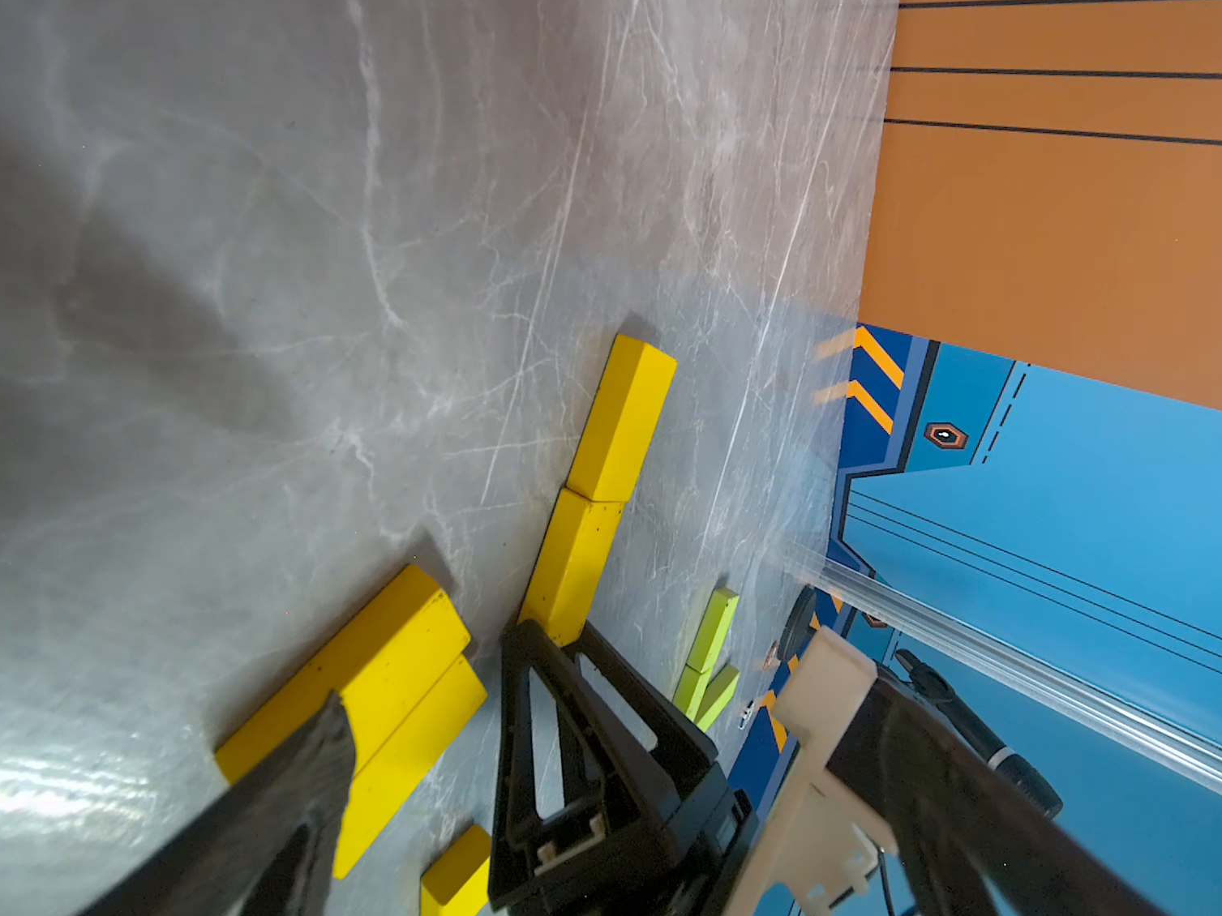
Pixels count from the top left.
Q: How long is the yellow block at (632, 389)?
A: 6.0 cm
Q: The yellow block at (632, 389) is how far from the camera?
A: 20.8 cm
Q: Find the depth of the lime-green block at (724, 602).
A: 43.2 cm
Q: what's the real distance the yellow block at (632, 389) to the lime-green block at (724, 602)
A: 27.7 cm
